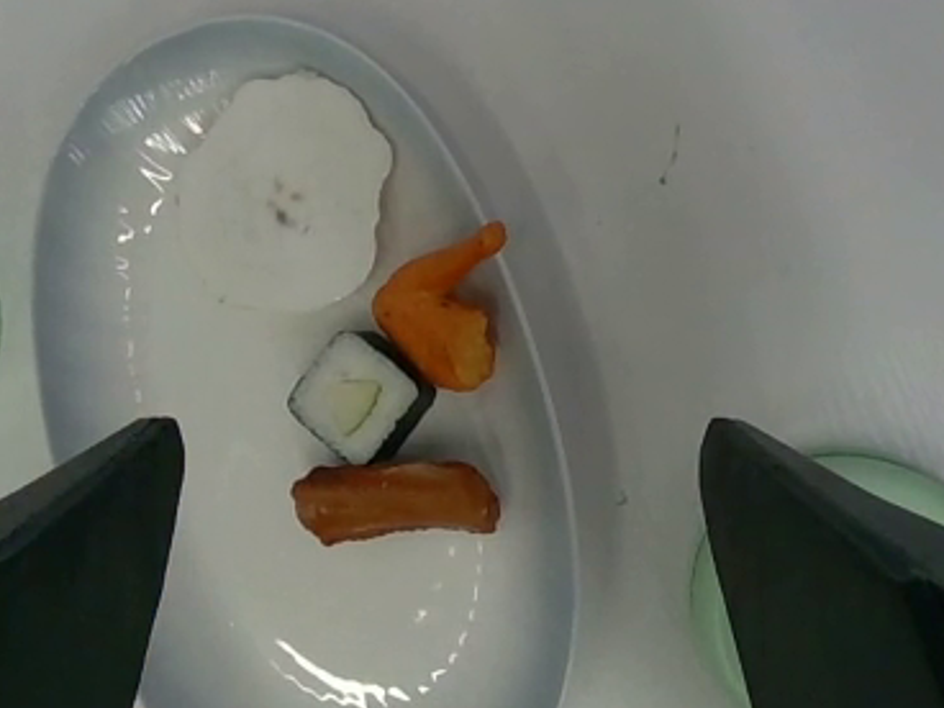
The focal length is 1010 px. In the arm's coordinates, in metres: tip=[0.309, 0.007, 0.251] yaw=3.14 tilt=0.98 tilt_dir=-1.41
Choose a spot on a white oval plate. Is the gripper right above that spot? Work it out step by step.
White oval plate: pixel (355, 691)
Going straight down, the gripper lands at: (595, 416)
Error right in the picture: about -0.094 m
Error up in the picture: about -0.106 m
Picture right, in the arm's axes = (cos(yaw), sin(yaw)) = (cos(3.14), sin(3.14)) = (-1.000, 0.002)
Picture up, in the arm's axes = (-sin(yaw), cos(yaw)) = (-0.002, -1.000)
Move = error right * picture right + error up * picture up = -0.094 * (-1.000, 0.002) + (-0.106) * (-0.002, -1.000) = (0.094, 0.106) m
Target = tip + move = (0.309, 0.007) + (0.094, 0.106) = (0.403, 0.113) m
Length of the move = sqrt(0.094^2 + 0.106^2) = 0.142 m
Lined up (within 0.02 m)? 0.142 >= 0.02, so no
